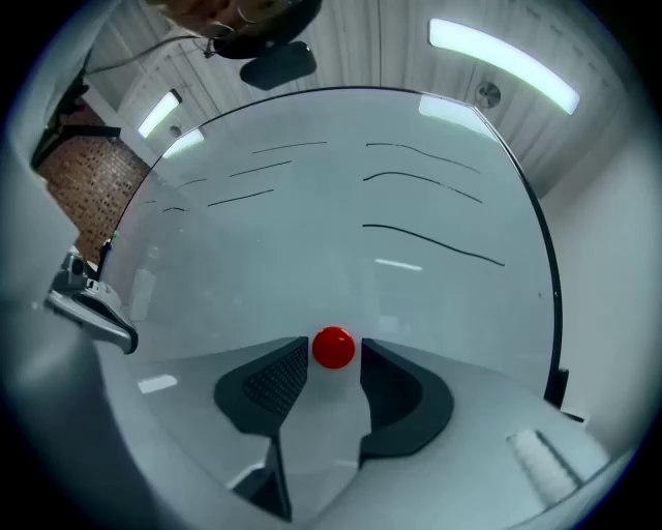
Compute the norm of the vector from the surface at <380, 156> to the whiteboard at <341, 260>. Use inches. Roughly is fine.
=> around 7 in
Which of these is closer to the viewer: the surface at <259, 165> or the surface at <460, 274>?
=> the surface at <460, 274>
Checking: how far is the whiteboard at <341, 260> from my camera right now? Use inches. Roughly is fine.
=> around 6 in
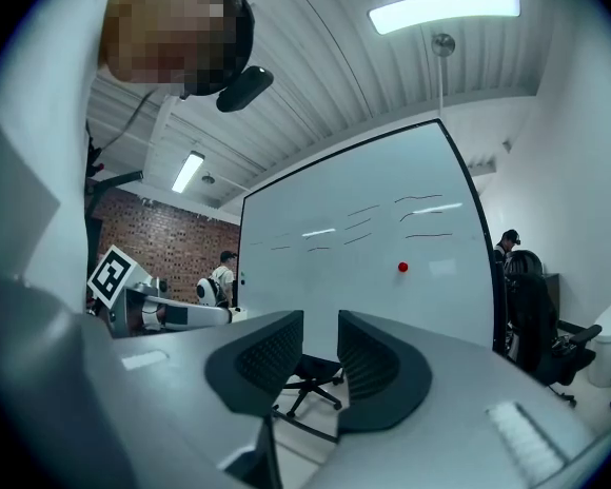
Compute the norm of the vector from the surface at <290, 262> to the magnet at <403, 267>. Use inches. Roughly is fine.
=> around 17 in
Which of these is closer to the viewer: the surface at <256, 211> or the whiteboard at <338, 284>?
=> the whiteboard at <338, 284>
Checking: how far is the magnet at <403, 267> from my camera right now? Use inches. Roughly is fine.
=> around 16 in
